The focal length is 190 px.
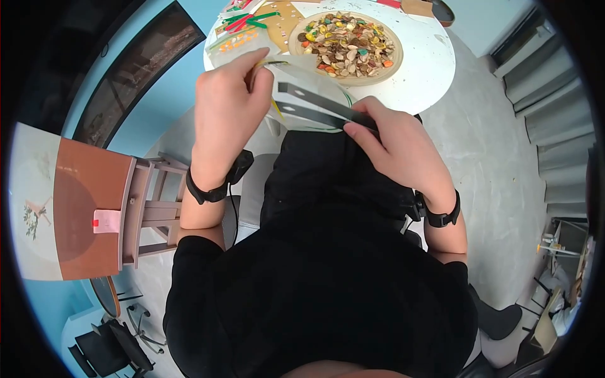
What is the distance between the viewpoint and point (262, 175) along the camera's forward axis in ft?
1.963

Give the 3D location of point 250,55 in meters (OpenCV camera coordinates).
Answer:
(-0.055, -0.133, 0.149)

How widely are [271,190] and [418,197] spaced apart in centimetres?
37.9

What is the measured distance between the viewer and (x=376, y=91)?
1.312ft

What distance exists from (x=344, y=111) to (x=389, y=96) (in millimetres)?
247

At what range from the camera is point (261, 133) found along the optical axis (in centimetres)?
105.3

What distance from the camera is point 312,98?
240mm

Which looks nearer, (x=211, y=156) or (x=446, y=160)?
(x=211, y=156)

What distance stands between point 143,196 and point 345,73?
0.864m

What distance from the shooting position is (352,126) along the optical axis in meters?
0.218

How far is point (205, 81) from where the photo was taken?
5.30 inches

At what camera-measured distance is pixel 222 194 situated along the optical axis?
248mm

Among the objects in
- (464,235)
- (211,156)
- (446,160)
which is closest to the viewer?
(211,156)

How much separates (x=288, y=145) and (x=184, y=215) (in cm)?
31.0

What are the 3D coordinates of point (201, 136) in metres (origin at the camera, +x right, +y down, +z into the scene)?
(-0.105, -0.056, 0.168)

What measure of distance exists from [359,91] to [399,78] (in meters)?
0.129

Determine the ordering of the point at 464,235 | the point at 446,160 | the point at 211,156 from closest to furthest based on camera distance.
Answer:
1. the point at 211,156
2. the point at 464,235
3. the point at 446,160

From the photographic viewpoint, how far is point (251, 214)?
0.620 meters

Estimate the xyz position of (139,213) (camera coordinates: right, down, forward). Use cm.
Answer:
(-72.2, 9.8, 60.0)

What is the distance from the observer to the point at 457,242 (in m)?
0.265

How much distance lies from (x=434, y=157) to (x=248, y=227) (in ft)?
1.914
